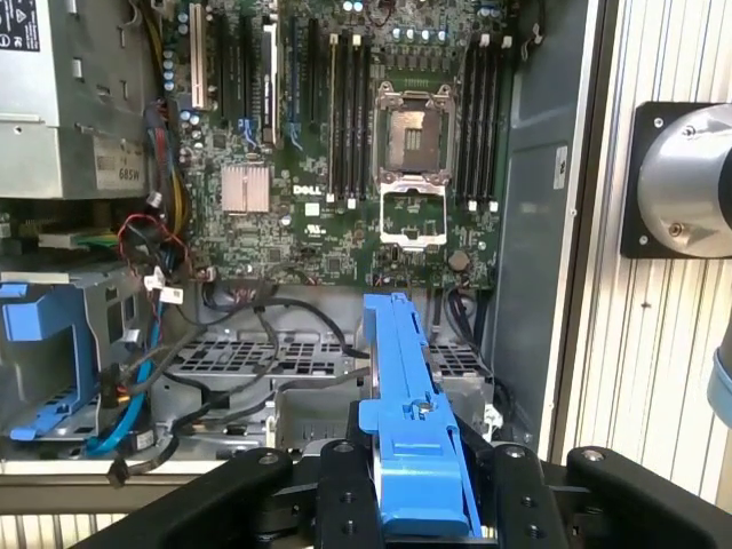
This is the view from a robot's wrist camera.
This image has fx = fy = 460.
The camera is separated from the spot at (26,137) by 282 millimetres.
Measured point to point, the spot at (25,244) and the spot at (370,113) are 303 millimetres apart.
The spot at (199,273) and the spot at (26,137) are 197 millimetres apart.
